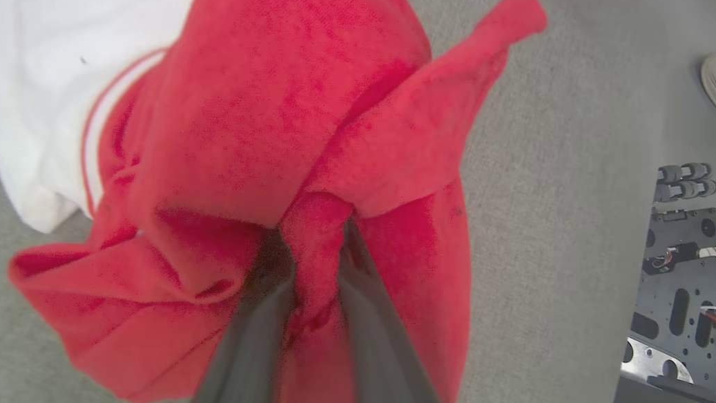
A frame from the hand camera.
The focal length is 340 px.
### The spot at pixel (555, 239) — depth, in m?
0.178m

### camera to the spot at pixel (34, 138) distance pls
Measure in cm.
12.0cm

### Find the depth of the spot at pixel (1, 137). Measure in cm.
11.7cm

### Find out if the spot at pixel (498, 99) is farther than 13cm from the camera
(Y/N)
Y

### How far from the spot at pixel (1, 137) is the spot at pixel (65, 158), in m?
0.031m

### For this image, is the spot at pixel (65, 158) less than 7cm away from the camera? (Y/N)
N

